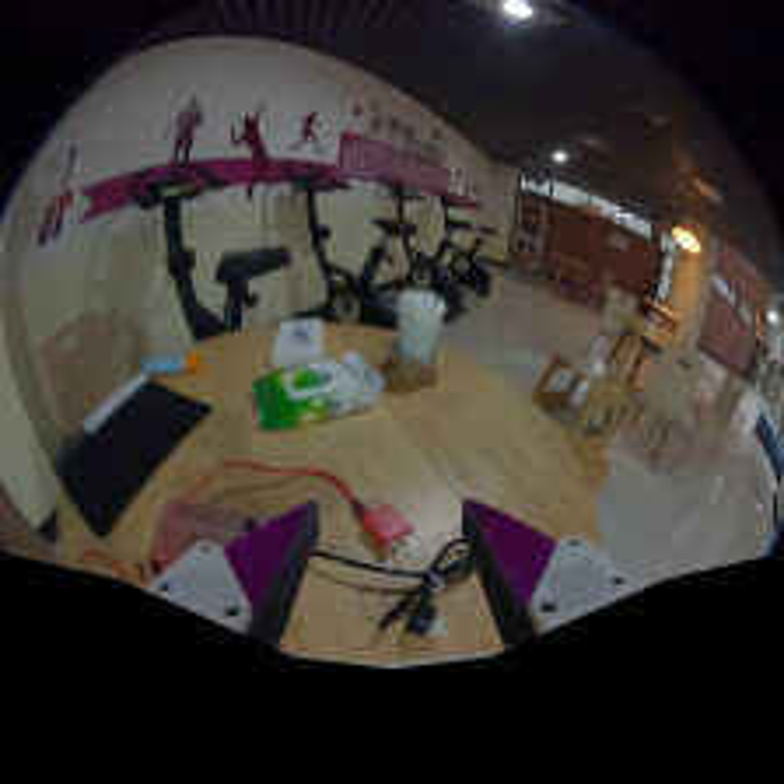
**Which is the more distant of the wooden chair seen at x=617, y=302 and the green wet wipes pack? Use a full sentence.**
Between the wooden chair seen at x=617, y=302 and the green wet wipes pack, the greater distance from the camera belongs to the wooden chair.

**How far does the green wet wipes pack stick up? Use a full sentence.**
In this pose, the height of the green wet wipes pack is 0.048 m.

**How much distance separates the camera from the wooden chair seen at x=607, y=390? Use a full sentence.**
The wooden chair seen at x=607, y=390 is at a depth of 1.386 m.

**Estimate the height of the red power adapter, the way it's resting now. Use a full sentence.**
As it sits, the red power adapter is 0.023 m tall.

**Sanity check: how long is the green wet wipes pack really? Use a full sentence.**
Physically, the green wet wipes pack is about 0.201 m in length.

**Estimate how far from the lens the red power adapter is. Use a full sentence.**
The estimated depth of the red power adapter from the camera is 0.310 m.

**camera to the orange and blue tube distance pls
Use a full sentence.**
The distance from the camera to the orange and blue tube comes out to 0.519 m.

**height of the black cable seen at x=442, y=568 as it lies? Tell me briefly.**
The black cable seen at x=442, y=568 stands 0.040 m high.

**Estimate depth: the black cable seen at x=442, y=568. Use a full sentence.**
The z-distance from the camera to the black cable seen at x=442, y=568 is 0.271 m.

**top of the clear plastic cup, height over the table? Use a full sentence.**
The top of the clear plastic cup is 0.154 m above the table.

